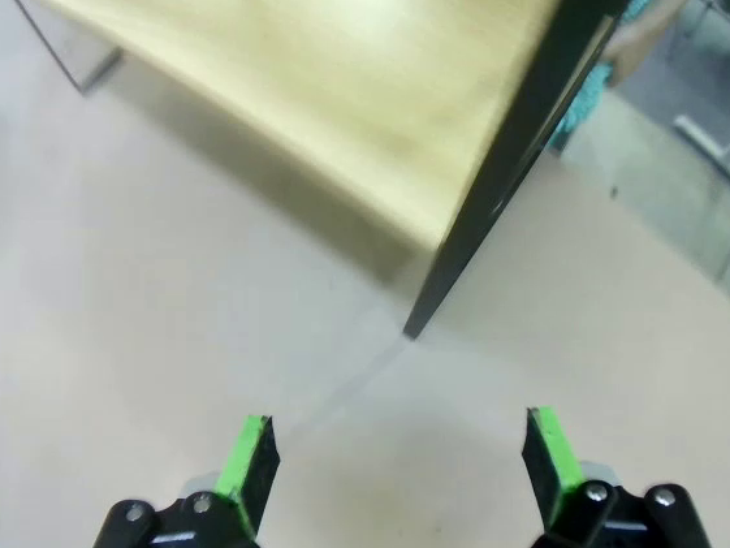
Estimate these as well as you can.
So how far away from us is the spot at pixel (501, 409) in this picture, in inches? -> Roughly 12in.
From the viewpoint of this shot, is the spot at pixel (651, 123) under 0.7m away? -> no
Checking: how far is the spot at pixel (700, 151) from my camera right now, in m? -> Somewhere near 1.28m.
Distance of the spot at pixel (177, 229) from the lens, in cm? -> 38cm.
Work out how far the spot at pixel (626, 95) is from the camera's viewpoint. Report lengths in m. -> That's 1.35m.
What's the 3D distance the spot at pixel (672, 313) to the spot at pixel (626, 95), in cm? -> Just about 137cm.
